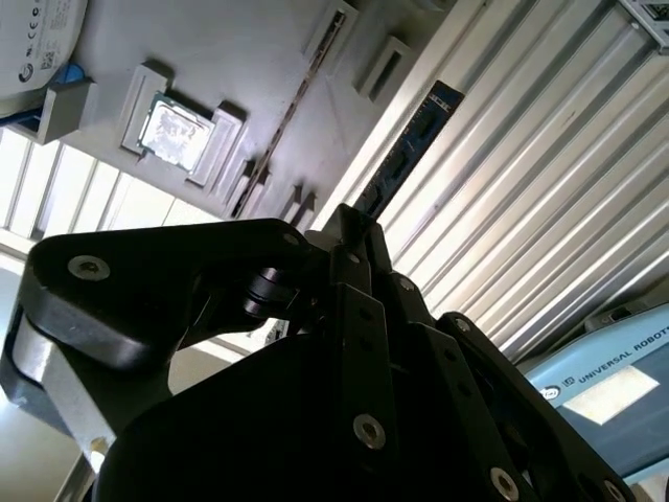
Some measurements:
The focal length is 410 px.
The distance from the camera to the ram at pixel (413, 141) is 143 mm.
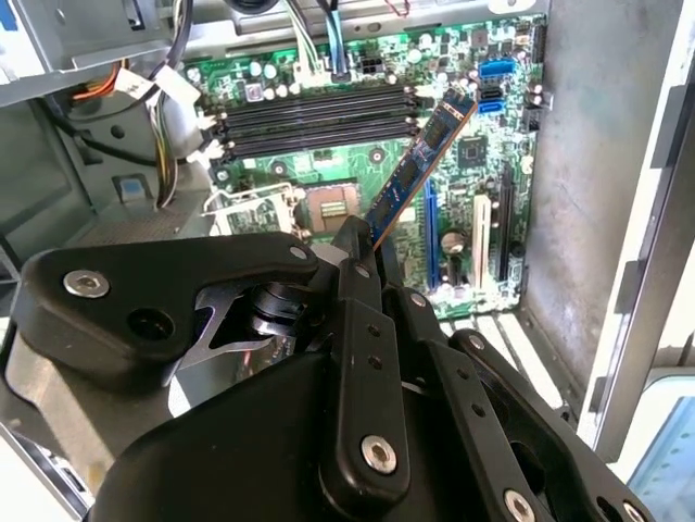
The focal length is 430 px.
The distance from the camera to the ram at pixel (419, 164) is 150 mm.
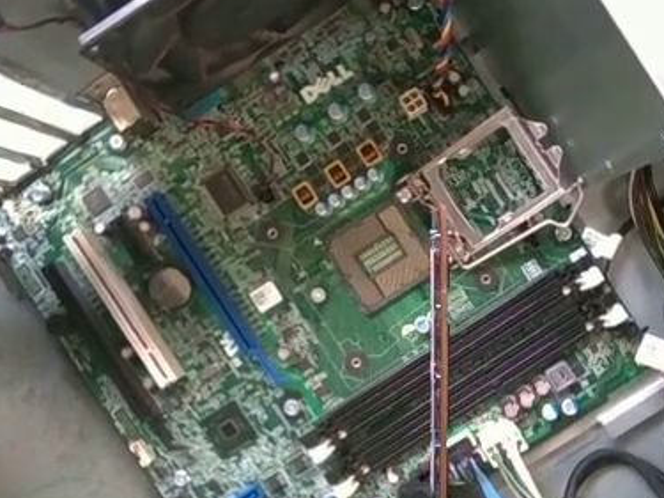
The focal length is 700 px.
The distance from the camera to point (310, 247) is 344 mm.
